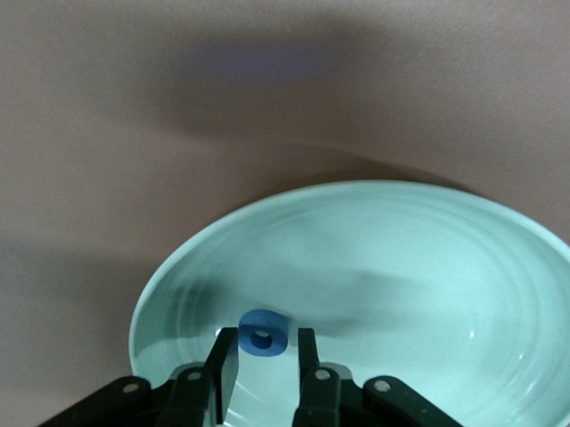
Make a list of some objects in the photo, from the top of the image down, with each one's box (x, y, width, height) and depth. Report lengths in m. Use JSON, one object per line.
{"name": "light green bowl", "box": [129, 181, 441, 246], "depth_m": 0.152}
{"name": "blue ring", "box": [239, 310, 50, 47], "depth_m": 0.167}

